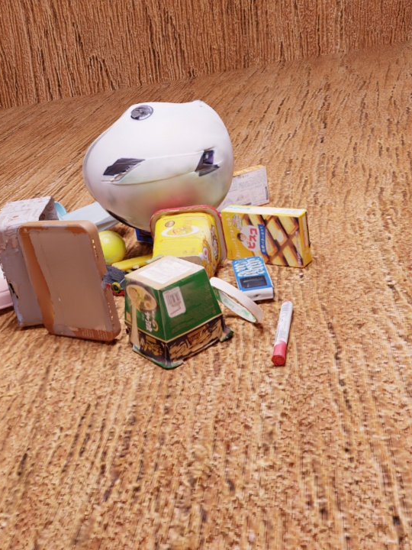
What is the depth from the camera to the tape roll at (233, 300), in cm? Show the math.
Edges: (209, 279), (261, 320)
Real span across the view ≈ 8.9 cm
Span in the image = √((261 - 209)² + (320 - 279)²) = 66 px
Focal length ≈ 700 px
Depth = focal length × real span / span in the image = 700 × 8.9 / 66 = 94.4 cm
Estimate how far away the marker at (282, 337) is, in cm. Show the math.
Edges: (287, 300), (277, 365)
Real span across the view ≈ 8.5 cm
Span in the image = √((287 - 277)² + (365 - 300)²) = 66 px
Depth = focal length × real span / span in the image = 700 × 8.5 / 66 = 90.2 cm
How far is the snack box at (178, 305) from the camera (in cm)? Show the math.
Edges: (137, 269), (182, 363)
Real span across the view ≈ 13.9 cm
Span in the image = √((182 - 137)² + (363 - 269)²) = 104 px
Depth = focal length × real span / span in the image = 700 × 13.9 / 104 = 93.6 cm
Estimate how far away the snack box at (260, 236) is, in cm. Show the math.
Edges: (223, 233), (309, 239)
Real span across the view ≈ 13.6 cm
Span in the image = √((309 - 223)² + (239 - 233)²) = 86 px
Depth = focal length × real span / span in the image = 700 × 13.6 / 86 = 110.7 cm
